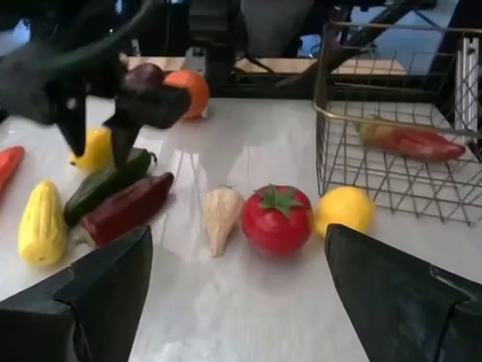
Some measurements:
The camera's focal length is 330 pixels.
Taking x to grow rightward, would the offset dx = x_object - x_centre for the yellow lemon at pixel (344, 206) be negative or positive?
Positive
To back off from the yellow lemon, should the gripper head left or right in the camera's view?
Left
